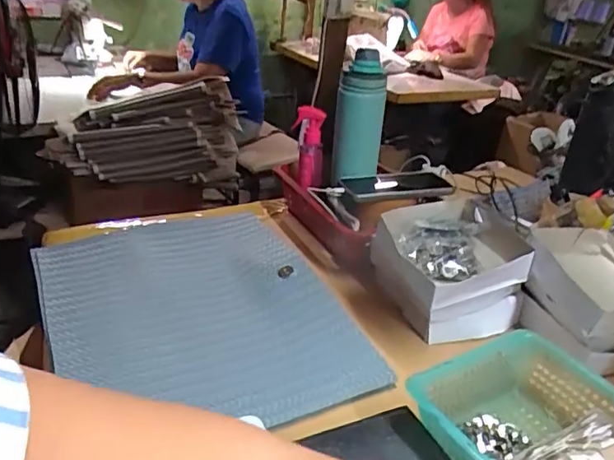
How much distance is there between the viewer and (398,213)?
2.087 feet

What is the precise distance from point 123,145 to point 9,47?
20.45 inches

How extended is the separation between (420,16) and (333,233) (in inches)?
85.16

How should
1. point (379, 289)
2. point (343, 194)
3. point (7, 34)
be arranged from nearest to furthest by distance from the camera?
point (379, 289) < point (343, 194) < point (7, 34)

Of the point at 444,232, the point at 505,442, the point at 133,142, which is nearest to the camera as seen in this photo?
the point at 505,442

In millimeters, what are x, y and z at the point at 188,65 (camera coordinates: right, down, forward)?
(-381, -531, 1742)

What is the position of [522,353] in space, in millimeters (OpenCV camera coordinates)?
(214, 123, 538)

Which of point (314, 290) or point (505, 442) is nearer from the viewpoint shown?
point (505, 442)

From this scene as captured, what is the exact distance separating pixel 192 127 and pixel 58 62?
101.0 centimetres

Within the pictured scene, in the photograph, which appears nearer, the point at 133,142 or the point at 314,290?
the point at 314,290

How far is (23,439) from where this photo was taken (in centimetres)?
17.9

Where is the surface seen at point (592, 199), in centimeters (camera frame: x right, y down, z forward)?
(38.3, -4.1, 72.7)

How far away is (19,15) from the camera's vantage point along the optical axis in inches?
60.00

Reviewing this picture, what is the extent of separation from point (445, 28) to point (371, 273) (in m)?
1.94

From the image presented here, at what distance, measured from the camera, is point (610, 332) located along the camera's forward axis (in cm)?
55.7

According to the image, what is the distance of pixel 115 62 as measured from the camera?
5.932 feet

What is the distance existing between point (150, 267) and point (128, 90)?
916mm

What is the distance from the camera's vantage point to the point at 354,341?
586 mm

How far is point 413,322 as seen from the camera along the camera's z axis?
25.17 inches

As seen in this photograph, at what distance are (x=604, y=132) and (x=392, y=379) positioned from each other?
476 millimetres

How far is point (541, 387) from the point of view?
0.53 m

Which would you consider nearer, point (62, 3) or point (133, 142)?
point (133, 142)

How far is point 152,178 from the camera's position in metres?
1.24
